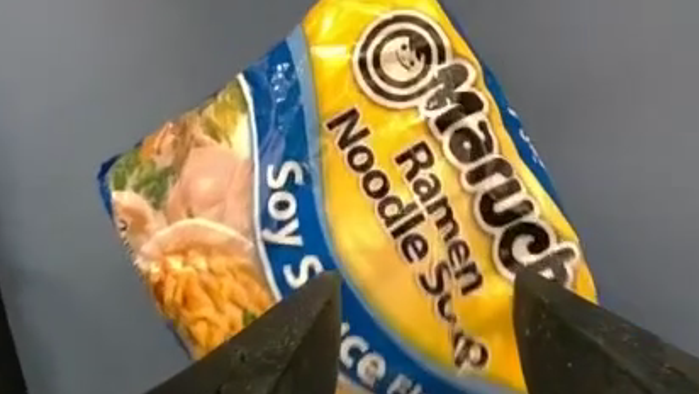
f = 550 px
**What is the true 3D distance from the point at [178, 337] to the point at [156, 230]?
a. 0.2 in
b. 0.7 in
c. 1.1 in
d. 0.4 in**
c

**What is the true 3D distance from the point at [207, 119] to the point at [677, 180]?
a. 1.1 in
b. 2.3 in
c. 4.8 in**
c

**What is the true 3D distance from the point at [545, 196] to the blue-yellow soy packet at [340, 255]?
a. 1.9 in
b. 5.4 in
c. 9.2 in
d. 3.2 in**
a

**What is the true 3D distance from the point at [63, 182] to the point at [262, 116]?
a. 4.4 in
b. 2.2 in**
a

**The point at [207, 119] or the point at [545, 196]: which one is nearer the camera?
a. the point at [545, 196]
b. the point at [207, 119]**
a

